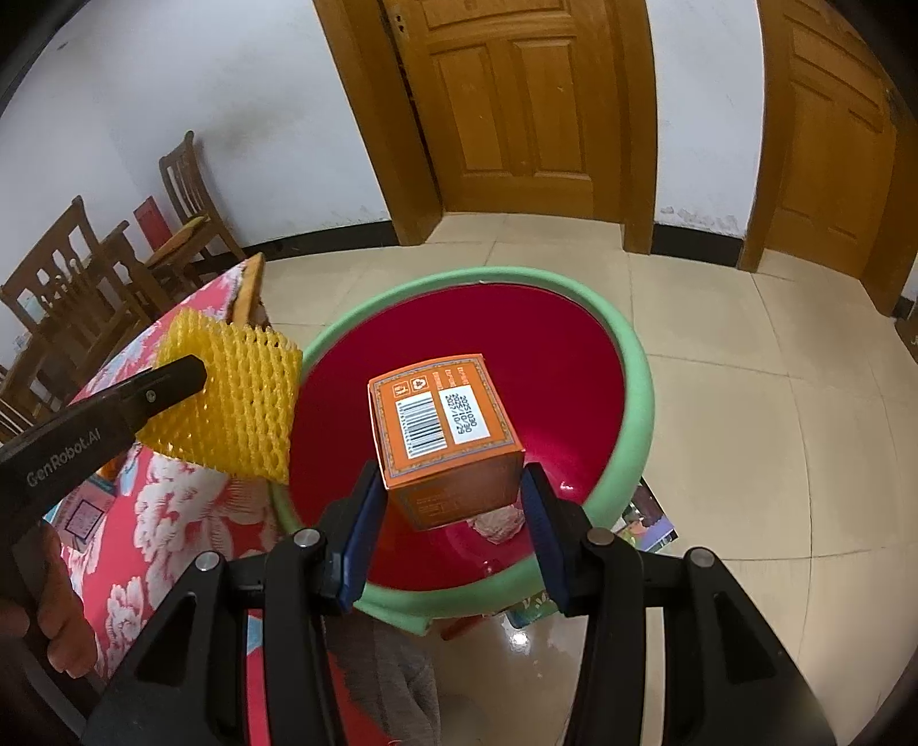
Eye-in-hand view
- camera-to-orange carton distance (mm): 105
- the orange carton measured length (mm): 59
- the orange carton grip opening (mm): 42
